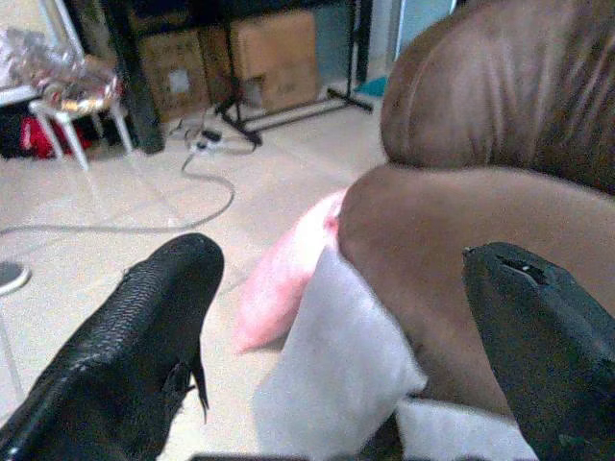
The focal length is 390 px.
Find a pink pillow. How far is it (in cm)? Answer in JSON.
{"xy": [284, 273], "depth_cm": 80.8}
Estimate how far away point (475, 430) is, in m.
0.435
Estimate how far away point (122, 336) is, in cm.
6.4
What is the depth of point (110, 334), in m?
0.064
